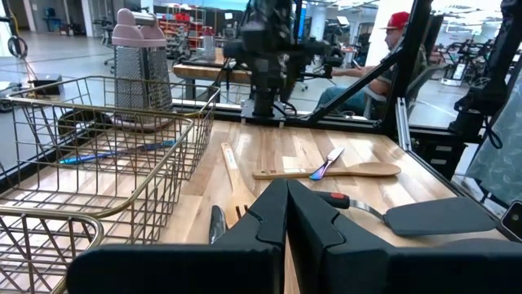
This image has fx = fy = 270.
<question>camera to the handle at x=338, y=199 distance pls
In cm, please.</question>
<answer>39</answer>
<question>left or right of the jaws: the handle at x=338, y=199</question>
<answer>right</answer>
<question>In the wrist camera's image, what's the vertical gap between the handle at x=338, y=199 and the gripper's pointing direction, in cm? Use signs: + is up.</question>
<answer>-15</answer>
